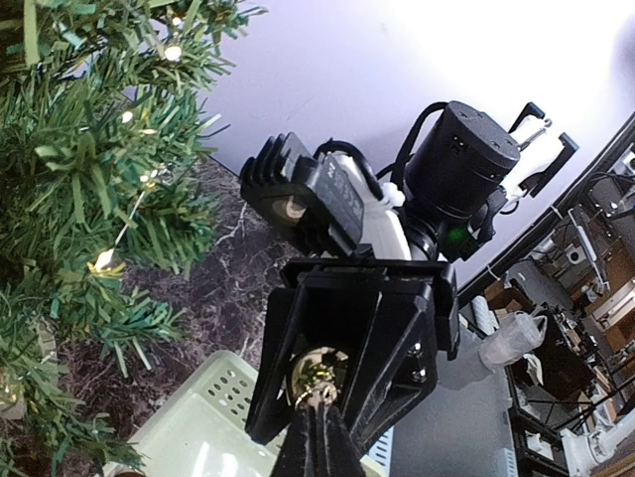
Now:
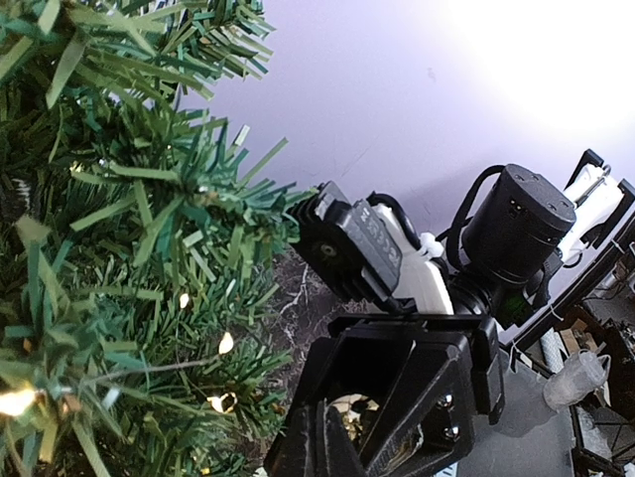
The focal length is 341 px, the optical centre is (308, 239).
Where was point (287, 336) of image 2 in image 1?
[222, 265]
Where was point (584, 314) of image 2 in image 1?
[520, 296]
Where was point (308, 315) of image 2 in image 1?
[244, 248]
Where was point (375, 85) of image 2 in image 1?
[327, 35]
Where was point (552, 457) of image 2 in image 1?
[489, 414]
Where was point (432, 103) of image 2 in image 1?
[381, 56]
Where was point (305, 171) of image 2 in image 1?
[249, 114]
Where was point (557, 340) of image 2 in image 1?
[491, 318]
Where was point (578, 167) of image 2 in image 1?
[520, 117]
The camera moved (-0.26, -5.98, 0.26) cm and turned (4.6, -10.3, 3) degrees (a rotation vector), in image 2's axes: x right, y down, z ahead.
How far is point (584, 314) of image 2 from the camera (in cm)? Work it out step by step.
Match in image 1: (520, 296)
Lens distortion: too large to triangulate
Depth: about 258.7 cm
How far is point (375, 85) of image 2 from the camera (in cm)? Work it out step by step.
Match in image 1: (327, 35)
Lens distortion: too large to triangulate
Depth: about 57.1 cm
